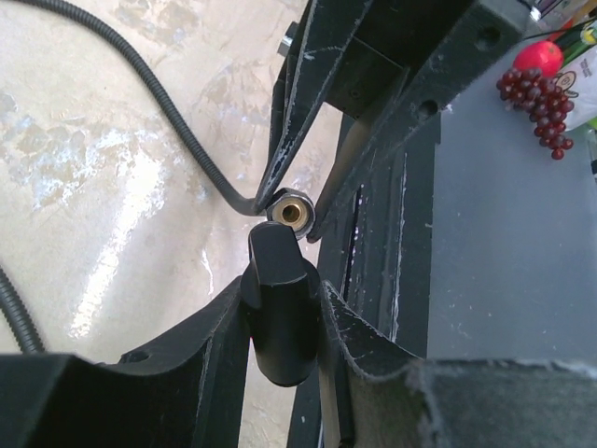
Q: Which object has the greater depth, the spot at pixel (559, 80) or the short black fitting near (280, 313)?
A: The spot at pixel (559, 80).
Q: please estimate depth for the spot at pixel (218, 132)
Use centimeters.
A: 40.8 centimeters.
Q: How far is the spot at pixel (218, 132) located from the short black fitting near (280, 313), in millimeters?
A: 341 millimeters.
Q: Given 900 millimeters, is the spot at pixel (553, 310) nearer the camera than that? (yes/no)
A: Yes.
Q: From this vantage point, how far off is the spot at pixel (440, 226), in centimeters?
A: 49.2 centimeters.
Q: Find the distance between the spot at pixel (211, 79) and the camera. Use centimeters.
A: 42.7 centimeters.
